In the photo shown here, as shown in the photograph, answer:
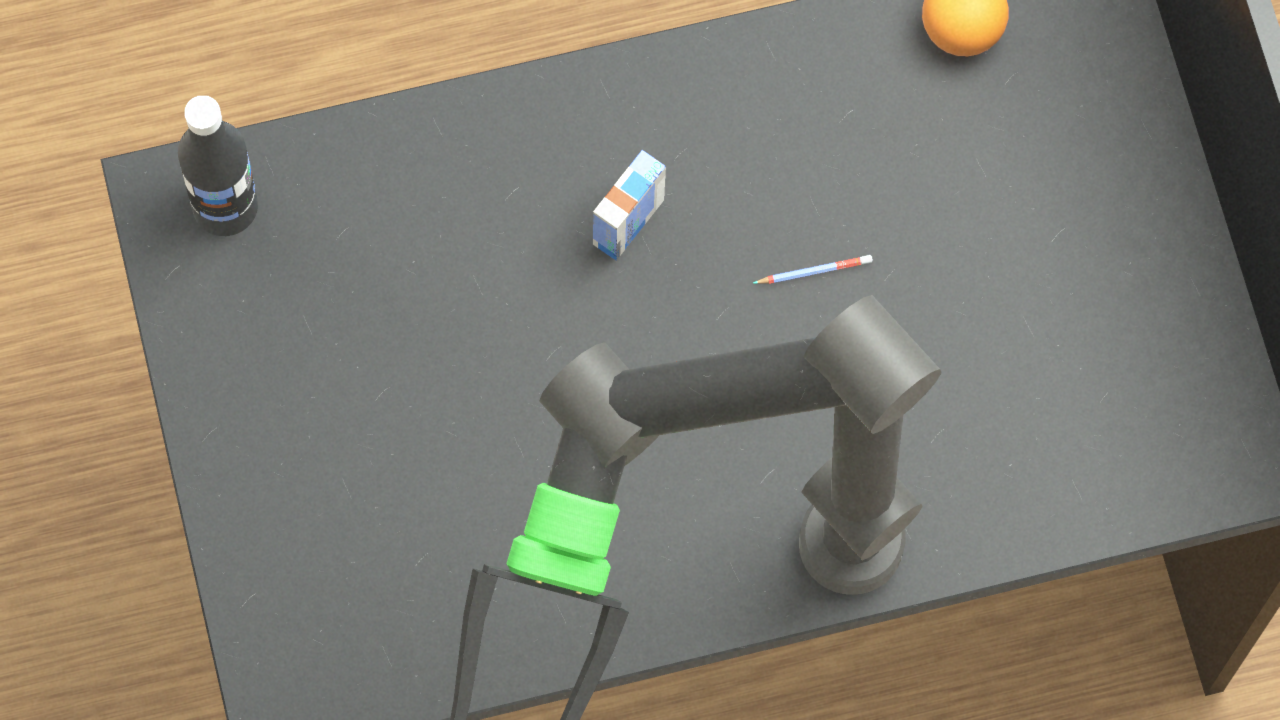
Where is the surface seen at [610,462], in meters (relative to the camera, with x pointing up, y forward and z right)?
(-0.080, 3.111, -0.023)

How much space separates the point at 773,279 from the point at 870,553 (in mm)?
326

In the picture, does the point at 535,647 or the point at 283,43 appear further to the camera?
the point at 283,43

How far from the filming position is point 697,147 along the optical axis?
367.0cm

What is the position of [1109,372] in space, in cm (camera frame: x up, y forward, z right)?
(-1.1, 360.9, 42.4)

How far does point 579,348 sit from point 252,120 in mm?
918

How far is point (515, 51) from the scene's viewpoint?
4.438 m

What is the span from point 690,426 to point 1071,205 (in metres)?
0.706

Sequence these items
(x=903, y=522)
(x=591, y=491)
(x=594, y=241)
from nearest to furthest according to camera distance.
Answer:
(x=591, y=491)
(x=903, y=522)
(x=594, y=241)

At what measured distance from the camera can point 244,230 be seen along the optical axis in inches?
143.26

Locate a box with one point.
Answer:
(629, 205)

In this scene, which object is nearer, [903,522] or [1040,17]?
[903,522]

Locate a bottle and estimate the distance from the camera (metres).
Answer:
(216,170), 3.493 metres

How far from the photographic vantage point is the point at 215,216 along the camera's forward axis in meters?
3.587

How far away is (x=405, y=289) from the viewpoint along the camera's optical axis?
11.888 feet

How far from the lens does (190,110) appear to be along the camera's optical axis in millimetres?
3427

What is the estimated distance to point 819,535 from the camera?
3521 millimetres

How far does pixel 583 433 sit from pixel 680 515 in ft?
1.531

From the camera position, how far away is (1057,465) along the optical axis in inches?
140.99
